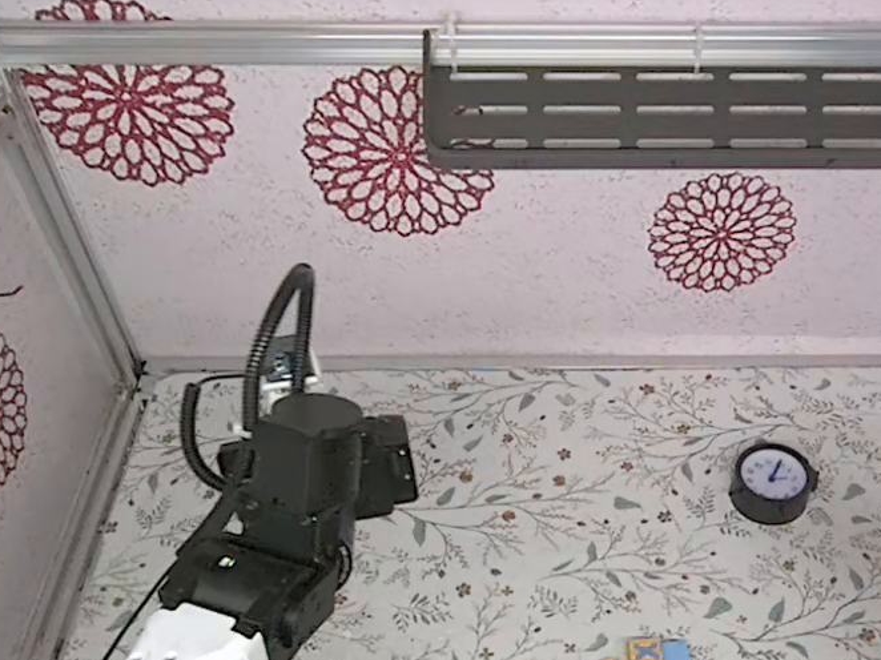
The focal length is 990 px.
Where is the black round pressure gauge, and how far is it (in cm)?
(771, 483), 108.6 cm
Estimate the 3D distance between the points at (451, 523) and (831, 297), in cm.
55.1
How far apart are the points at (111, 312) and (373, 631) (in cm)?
53.6
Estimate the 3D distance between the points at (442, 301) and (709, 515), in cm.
42.0
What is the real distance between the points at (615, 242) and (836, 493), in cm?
38.3
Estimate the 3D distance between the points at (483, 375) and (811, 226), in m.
0.429
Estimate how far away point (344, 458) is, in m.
0.612
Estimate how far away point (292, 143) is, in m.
1.045
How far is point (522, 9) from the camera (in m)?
0.937
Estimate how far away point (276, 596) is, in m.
0.559
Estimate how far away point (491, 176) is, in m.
1.087
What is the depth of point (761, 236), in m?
1.155
